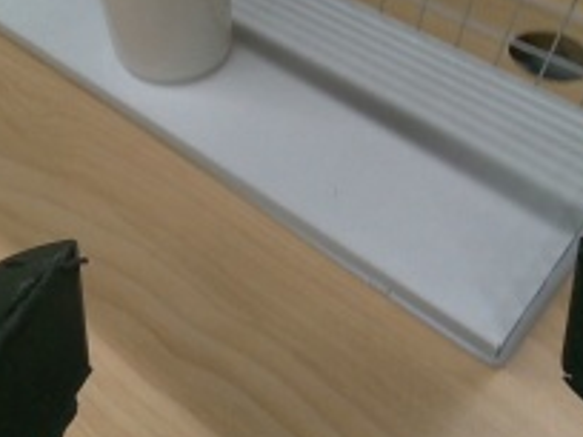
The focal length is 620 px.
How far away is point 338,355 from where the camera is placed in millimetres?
258

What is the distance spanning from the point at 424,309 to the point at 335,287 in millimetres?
40

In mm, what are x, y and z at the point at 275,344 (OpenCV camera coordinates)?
(-7, 53, 260)

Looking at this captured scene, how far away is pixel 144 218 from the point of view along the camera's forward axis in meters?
0.297

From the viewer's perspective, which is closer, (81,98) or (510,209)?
(510,209)

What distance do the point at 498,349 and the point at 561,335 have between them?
0.125 ft

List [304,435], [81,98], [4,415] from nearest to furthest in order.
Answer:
[4,415]
[304,435]
[81,98]

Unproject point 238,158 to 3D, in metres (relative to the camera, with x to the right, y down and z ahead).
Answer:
(-0.026, -0.029, 0.300)

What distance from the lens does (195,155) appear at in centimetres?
30.9

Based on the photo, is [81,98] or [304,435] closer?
[304,435]

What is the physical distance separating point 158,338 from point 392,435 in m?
0.103

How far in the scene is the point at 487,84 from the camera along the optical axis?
339 mm

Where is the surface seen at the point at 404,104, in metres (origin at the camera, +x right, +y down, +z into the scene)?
(0.059, -0.060, 0.327)

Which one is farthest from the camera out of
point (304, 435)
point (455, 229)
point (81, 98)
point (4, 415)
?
point (81, 98)

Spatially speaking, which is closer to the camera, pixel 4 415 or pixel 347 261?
pixel 4 415

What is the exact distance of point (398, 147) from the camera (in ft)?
1.012

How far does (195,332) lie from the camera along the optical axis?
0.261m

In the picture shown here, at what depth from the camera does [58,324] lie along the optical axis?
3.25 inches

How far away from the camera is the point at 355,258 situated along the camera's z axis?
27.5cm

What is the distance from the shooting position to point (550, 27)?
0.398 metres

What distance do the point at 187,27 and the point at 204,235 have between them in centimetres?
10.2

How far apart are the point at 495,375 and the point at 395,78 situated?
0.543ft

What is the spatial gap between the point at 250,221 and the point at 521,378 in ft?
0.451
